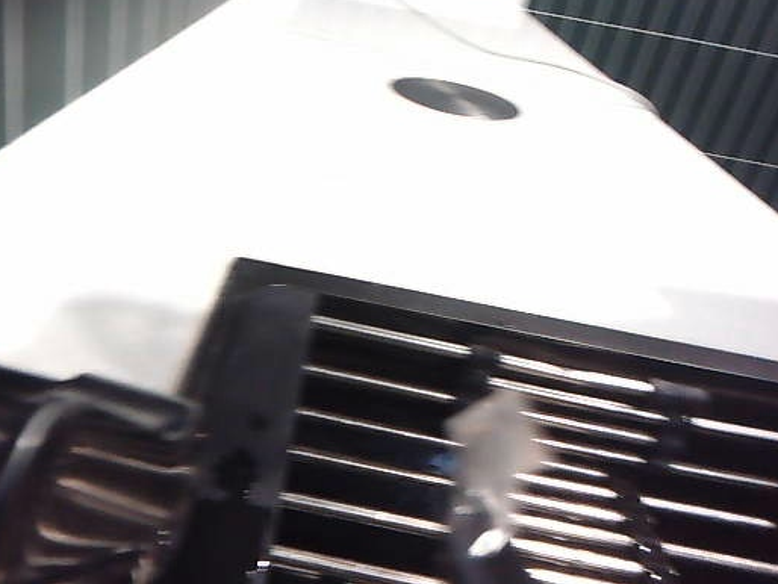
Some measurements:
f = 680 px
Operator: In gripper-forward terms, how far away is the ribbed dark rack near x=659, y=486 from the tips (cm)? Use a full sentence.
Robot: The remaining forward travel before the fingers are even with the ribbed dark rack near x=659, y=486 is 20.5 cm.
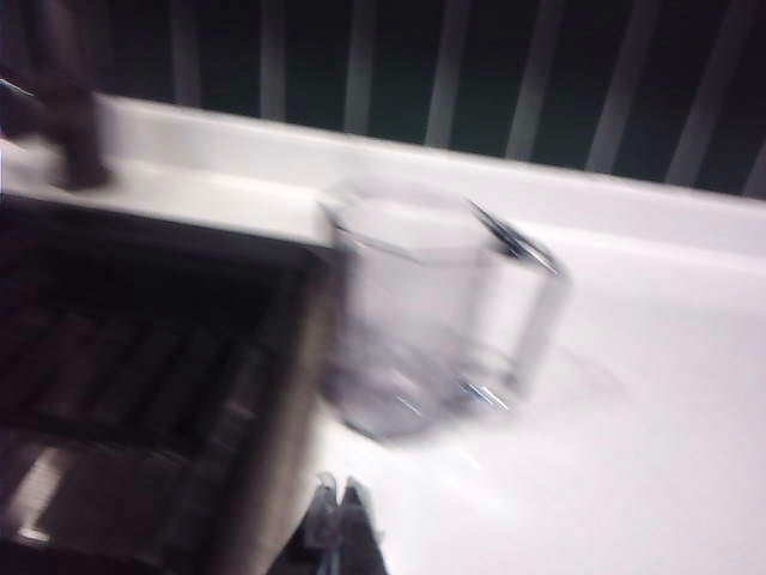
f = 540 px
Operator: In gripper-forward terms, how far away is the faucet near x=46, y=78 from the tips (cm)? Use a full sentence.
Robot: The remaining forward travel before the fingers are even with the faucet near x=46, y=78 is 34.1 cm.
